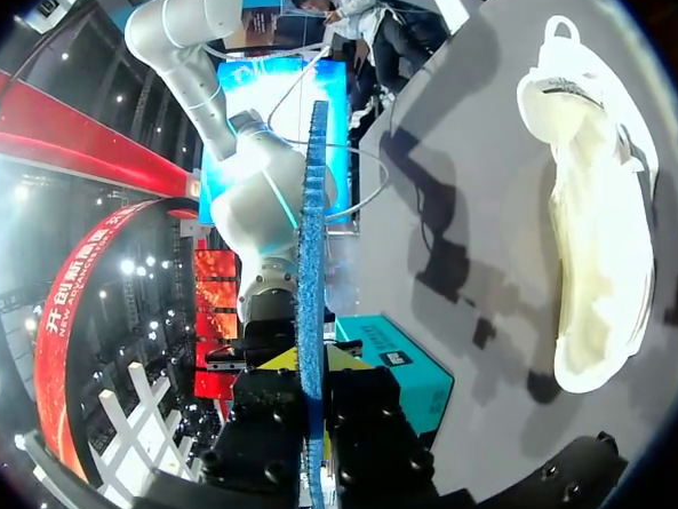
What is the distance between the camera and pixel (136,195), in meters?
Maybe 3.766 meters.

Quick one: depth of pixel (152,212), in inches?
Maybe 171.4 inches.

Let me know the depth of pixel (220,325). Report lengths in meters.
That's 6.092 meters.

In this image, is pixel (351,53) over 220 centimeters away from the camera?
Yep

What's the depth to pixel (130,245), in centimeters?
About 373.9 centimeters.

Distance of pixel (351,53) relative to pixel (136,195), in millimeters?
Estimated: 5025 millimeters.

